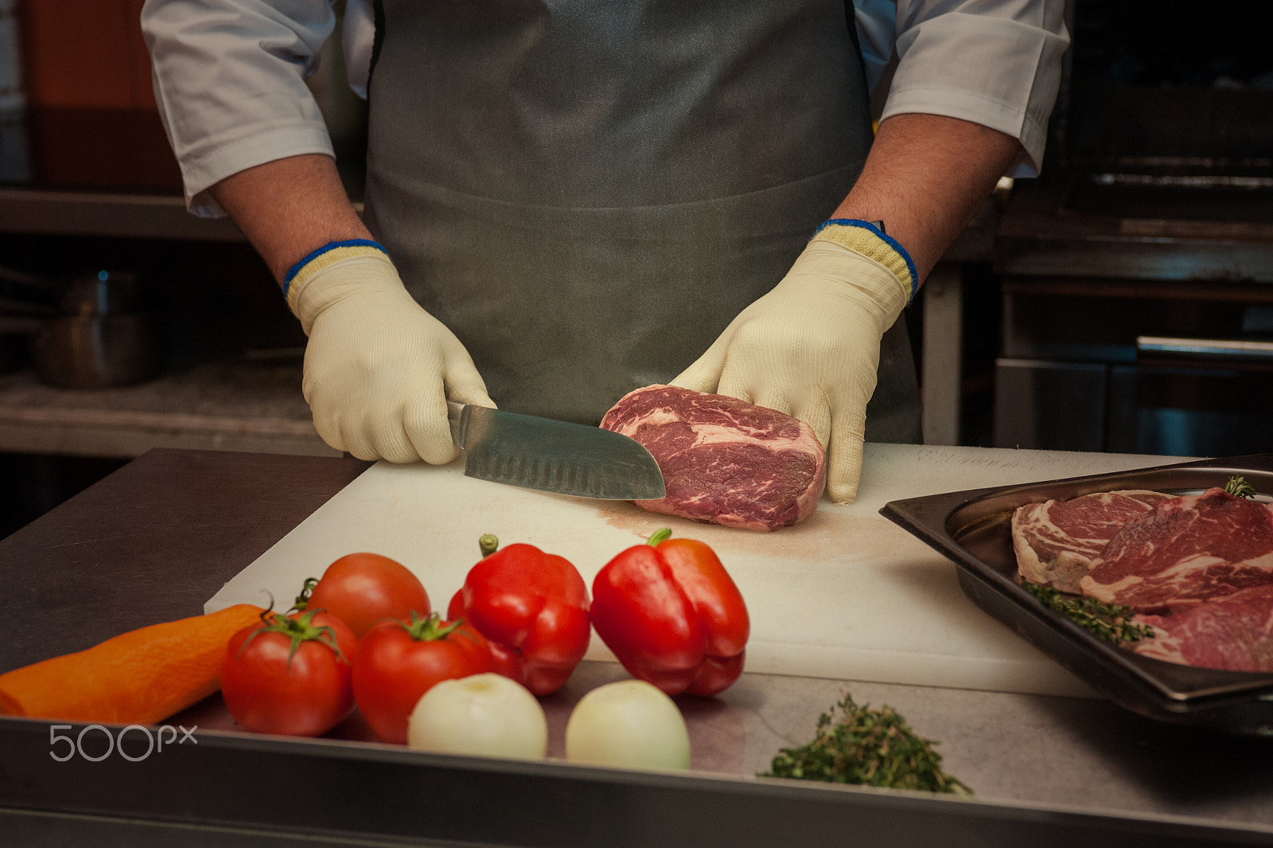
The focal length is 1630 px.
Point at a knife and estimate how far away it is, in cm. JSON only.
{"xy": [551, 455], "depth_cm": 128.2}
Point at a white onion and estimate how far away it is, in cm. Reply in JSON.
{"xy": [479, 718], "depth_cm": 85.7}
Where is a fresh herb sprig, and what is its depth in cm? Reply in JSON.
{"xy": [867, 752], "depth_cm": 86.4}
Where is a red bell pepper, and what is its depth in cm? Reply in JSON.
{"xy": [672, 615], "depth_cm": 95.4}
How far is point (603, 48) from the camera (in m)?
1.41
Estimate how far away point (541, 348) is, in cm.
149.3
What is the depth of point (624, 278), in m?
1.45
